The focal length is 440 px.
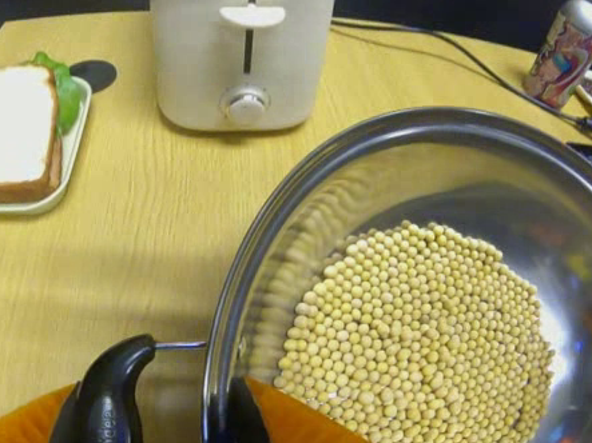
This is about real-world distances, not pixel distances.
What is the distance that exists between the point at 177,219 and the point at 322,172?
133 millimetres

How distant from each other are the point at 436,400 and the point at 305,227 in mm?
128

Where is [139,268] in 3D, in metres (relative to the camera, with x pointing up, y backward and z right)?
(-0.034, -0.248, -0.095)

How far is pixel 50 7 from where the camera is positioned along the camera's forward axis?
430mm

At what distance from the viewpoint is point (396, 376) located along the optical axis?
0.682 feet

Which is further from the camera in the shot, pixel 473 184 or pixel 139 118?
pixel 139 118

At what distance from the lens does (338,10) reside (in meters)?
0.562

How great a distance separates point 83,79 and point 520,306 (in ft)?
1.351

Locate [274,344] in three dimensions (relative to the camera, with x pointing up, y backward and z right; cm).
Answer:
(-6.7, -19.9, -0.8)

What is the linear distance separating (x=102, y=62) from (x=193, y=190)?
0.201 meters

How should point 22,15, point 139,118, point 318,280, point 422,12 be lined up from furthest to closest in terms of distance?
point 422,12 > point 22,15 > point 139,118 > point 318,280

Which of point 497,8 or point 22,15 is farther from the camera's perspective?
point 497,8

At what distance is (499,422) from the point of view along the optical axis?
8.00 inches

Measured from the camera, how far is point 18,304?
0.701 ft

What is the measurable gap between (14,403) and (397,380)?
8.17 inches

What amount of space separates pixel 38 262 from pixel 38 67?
0.618 ft

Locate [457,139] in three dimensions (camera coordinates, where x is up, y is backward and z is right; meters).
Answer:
(0.047, -0.212, 0.088)

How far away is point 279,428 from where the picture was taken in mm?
111

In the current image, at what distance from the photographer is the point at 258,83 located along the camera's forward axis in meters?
0.286

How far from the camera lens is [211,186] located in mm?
299

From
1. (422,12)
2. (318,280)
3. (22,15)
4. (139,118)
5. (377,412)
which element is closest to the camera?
(377,412)

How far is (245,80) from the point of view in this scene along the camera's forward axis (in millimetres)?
280

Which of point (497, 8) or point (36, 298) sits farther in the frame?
point (497, 8)
